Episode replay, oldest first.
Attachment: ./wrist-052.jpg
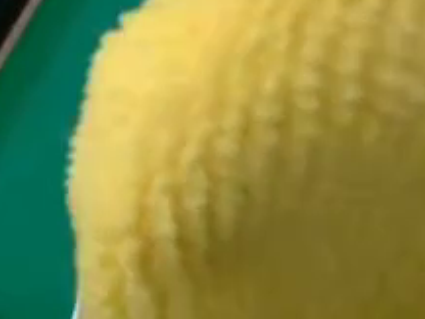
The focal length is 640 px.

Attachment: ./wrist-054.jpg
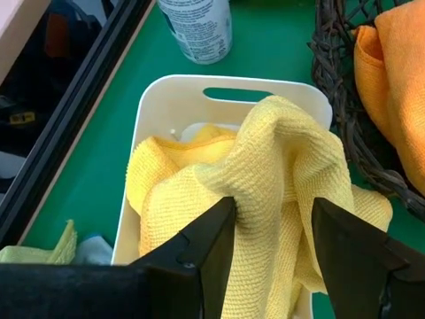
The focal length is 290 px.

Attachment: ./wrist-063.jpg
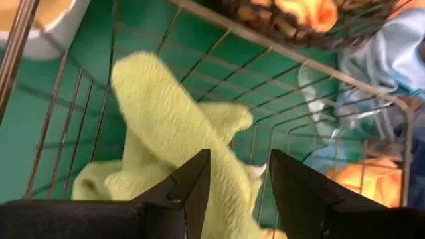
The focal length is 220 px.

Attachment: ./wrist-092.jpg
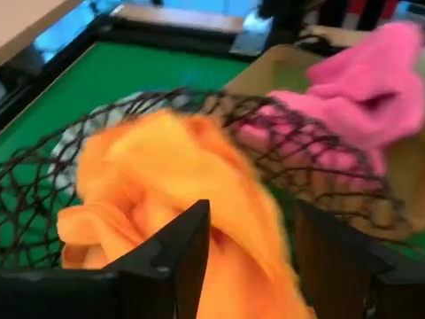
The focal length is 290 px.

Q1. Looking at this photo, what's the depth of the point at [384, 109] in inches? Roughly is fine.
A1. roughly 11 inches

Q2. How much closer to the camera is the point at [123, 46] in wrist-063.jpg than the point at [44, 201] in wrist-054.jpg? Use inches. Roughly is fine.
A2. 4 inches

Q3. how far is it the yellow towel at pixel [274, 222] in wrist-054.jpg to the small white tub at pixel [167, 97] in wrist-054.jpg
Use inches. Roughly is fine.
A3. roughly 6 inches

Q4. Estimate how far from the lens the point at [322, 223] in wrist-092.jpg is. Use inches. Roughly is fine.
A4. roughly 3 inches

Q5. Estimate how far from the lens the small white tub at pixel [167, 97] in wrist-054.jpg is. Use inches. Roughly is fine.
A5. roughly 9 inches

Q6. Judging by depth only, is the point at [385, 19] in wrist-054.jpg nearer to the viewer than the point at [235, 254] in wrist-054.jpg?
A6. no

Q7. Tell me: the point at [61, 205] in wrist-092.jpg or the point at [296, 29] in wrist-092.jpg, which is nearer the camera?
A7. the point at [61, 205] in wrist-092.jpg

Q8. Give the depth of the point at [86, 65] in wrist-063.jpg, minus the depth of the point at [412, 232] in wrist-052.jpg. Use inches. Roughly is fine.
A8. 5 inches

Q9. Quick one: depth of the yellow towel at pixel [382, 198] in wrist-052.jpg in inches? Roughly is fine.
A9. roughly 3 inches

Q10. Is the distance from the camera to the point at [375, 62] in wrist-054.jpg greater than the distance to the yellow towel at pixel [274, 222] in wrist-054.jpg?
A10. yes

